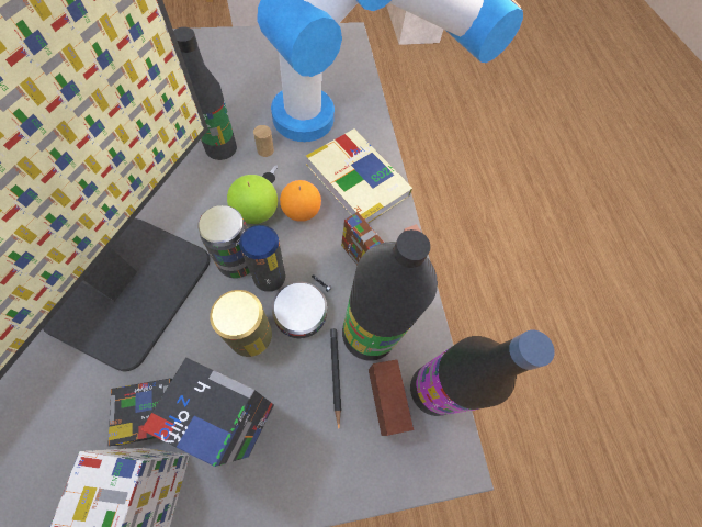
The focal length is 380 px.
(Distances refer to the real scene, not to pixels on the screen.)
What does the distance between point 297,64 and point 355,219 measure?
26.0cm

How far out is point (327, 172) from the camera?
0.707m

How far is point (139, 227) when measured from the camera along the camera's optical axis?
25.57 inches

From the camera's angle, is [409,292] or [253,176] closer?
[409,292]

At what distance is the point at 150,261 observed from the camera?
0.626m

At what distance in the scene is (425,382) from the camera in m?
0.506

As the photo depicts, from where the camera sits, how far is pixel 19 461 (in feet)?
1.665

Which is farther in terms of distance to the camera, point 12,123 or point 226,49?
point 226,49

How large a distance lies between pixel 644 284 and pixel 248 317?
67.02 inches

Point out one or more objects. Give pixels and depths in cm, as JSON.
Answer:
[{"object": "monitor", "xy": [90, 176], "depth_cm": 44.3}, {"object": "cylinder", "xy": [263, 141], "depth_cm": 70.3}, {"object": "box", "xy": [208, 415], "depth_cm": 37.1}, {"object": "can", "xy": [263, 257], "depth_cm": 51.4}]

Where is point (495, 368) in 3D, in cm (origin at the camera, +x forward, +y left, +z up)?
(36.0, -13.5, -9.8)

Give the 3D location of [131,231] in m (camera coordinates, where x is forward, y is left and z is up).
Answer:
(0.646, 0.370, 0.054)

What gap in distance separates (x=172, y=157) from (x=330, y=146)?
0.288m

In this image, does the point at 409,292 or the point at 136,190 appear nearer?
the point at 409,292

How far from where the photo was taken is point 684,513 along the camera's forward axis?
122.7 cm

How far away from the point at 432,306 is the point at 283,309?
0.247 meters

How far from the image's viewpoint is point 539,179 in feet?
5.713

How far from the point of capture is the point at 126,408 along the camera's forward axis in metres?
0.518
